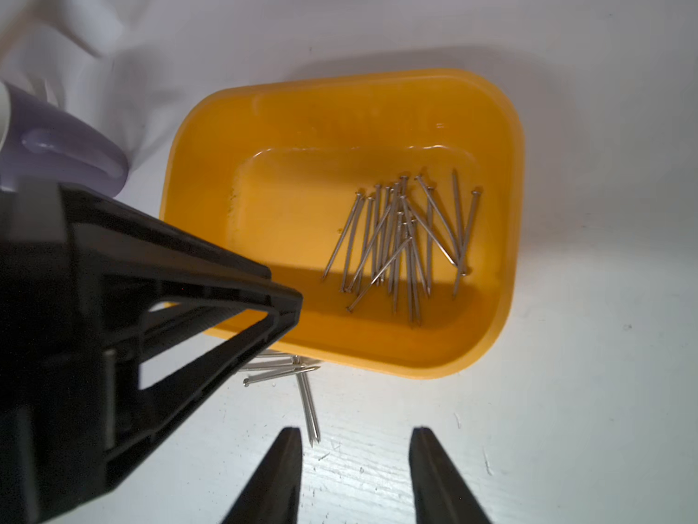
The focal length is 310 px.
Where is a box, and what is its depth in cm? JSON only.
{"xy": [512, 231], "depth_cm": 16.1}
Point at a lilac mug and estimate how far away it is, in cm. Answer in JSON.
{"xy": [67, 143], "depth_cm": 27.0}
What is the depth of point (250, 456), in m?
0.265
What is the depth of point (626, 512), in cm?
18.6
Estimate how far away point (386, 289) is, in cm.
24.0
